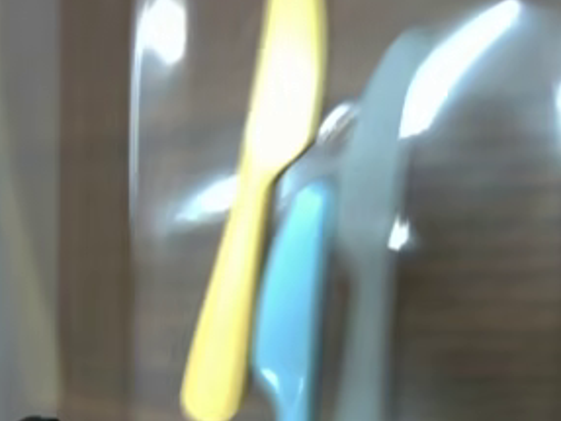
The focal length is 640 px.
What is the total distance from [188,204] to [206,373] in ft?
0.202

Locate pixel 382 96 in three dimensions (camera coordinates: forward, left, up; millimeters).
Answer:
(215, -35, 39)

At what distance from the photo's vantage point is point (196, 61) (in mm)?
230

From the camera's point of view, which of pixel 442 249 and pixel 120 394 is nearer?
pixel 442 249

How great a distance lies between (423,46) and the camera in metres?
0.214

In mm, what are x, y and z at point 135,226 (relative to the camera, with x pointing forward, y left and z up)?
(242, 54, -6)

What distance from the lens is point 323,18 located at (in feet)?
0.717

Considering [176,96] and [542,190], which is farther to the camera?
[176,96]

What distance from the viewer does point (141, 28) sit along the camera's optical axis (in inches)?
9.21

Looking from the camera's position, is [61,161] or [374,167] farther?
[61,161]

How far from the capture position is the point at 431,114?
21.6 centimetres

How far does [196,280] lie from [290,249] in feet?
0.131

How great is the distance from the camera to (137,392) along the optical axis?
24.8 cm

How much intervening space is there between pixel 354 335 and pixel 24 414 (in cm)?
13.9

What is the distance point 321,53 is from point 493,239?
0.287ft

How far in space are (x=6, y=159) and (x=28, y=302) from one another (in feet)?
0.185

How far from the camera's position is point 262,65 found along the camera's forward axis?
22.2cm

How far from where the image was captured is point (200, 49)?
9.03 inches

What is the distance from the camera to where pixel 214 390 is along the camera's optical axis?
0.234 metres

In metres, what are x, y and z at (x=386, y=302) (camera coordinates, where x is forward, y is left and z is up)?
(0.225, -0.038, -0.033)

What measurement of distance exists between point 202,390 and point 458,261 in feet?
0.341
